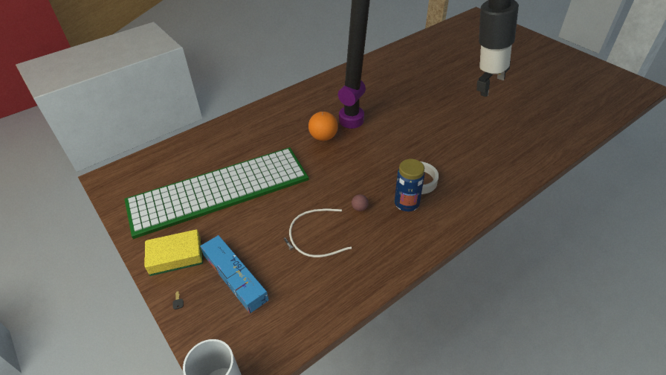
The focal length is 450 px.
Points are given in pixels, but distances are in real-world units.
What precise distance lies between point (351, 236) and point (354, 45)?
1.550ft

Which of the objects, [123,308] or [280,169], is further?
[123,308]

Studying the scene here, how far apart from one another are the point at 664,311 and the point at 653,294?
0.262 feet

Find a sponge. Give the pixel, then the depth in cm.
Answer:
[173,252], 95.9 cm

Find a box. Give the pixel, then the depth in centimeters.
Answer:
(235, 274), 91.8 centimeters

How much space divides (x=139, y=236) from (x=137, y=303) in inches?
41.43

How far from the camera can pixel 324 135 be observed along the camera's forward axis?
3.999 ft

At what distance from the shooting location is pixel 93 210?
231.2 centimetres

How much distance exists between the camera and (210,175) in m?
1.15

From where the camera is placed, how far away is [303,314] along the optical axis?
2.924ft

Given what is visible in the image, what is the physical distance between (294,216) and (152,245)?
0.32 meters

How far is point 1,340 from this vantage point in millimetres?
1713

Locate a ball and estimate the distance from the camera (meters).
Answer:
[360, 202], 1.049 meters

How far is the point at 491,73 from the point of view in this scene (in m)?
0.97

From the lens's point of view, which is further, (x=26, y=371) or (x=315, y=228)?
(x=26, y=371)

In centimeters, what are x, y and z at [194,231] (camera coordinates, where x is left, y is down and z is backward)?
(30.5, 9.7, -99.8)

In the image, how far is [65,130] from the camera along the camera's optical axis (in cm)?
234.6

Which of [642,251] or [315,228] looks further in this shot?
[642,251]

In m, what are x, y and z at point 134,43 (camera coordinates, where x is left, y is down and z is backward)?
(1.103, -0.801, -2.523)

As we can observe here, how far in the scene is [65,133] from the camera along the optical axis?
235.4 centimetres
